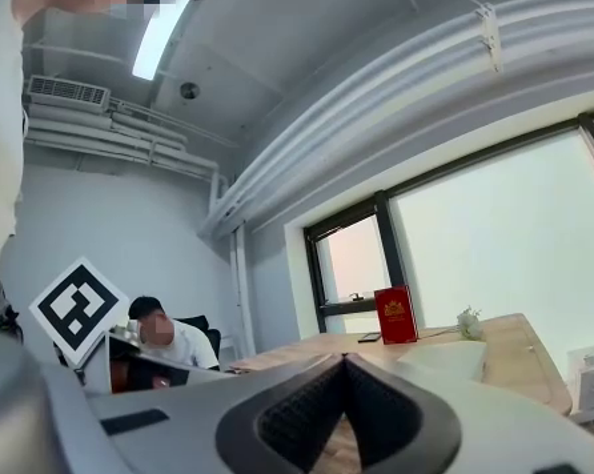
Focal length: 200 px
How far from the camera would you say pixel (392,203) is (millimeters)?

Approximately 1504 mm.

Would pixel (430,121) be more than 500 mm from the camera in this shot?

Yep.

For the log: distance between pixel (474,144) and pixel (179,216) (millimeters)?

Approximately 2948 mm.

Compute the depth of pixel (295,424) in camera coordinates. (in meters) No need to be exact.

Approximately 0.06 m.

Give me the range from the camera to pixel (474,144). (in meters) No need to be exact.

Approximately 0.92 m.

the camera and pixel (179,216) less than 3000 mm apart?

Yep.

